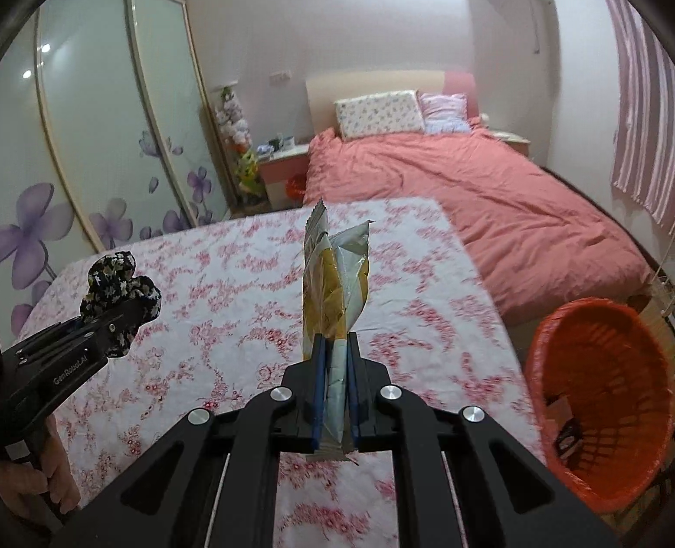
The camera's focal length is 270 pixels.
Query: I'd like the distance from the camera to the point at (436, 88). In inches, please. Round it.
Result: ~68 in
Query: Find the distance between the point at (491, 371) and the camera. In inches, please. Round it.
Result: ~8 in
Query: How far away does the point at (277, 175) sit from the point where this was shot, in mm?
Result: ~1961 mm
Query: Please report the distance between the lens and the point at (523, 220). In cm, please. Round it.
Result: ~79 cm
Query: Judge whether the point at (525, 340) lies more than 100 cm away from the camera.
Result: No
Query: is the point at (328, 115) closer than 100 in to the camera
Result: Yes
